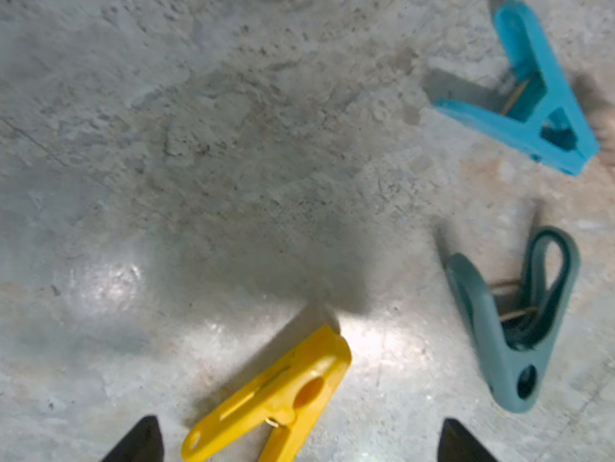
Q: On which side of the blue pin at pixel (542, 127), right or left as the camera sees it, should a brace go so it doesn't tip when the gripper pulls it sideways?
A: left
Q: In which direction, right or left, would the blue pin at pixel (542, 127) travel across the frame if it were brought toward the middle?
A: left
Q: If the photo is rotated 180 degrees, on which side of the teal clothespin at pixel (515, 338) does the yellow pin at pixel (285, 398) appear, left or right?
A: right
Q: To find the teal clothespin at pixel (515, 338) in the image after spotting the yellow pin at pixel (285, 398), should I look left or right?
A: right
